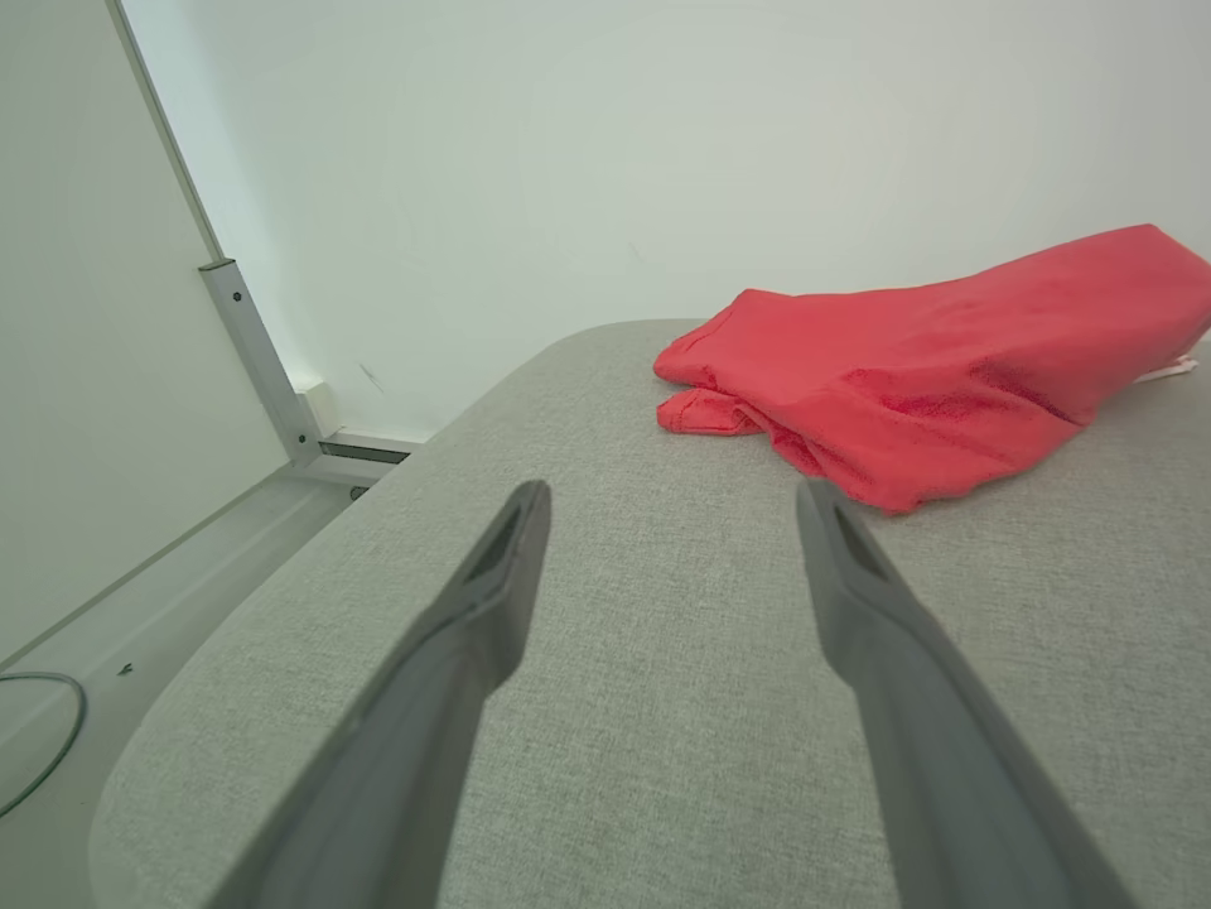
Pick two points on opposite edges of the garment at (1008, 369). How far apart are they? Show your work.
True span ≈ 27.2 cm
Edge pixels: (664, 427), (1199, 338)
Span in the image = √((1199 - 664)² + (427 - 338)²) = 542 px
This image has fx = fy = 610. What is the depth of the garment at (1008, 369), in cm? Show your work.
Distance = focal length × true span / span in the image = 610 × 27.2 / 542 = 30.6 cm
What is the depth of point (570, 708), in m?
0.222
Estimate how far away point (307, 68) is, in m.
0.719
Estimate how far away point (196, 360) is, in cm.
81.6
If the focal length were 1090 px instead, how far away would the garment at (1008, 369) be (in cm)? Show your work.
Distance = focal length × true span / span in the image = 1090 × 27.2 / 542 = 54.7 cm
